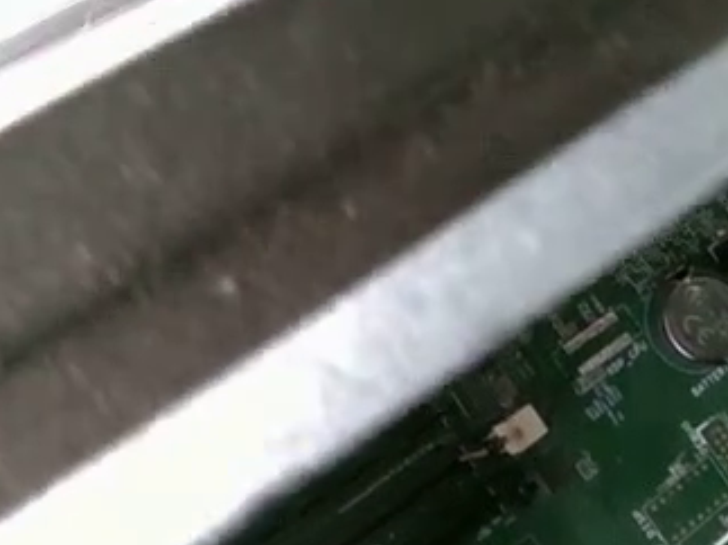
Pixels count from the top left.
Comparing the spot at (695,300) and the spot at (170,91), the more distant object is the spot at (695,300).
The estimated distance from the spot at (235,167) to the spot at (499,498) is 0.161 m.
From where the picture was taken, the spot at (499,498) is about 0.186 m away.
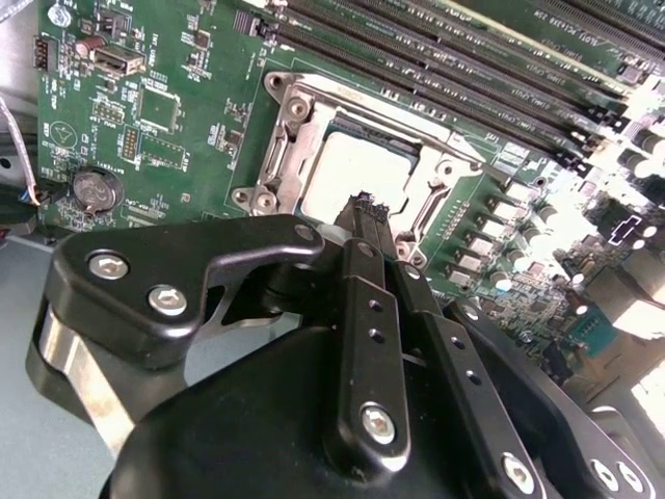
Comparing the spot at (49,202) and the spot at (230,278), the more distant object is the spot at (49,202).
The estimated distance from the spot at (489,394) to the spot at (49,202) is 0.205 m.
From where the picture was taken, the spot at (356,285) is about 0.100 m away.
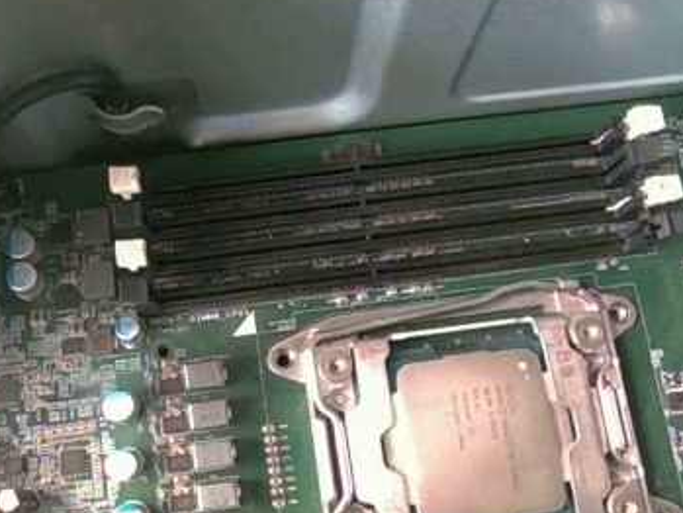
The estimated distance from the spot at (220,10) to the spot at (595,159) is 0.119 m.
From where the picture was taken, the spot at (216,353) is about 0.207 m away.
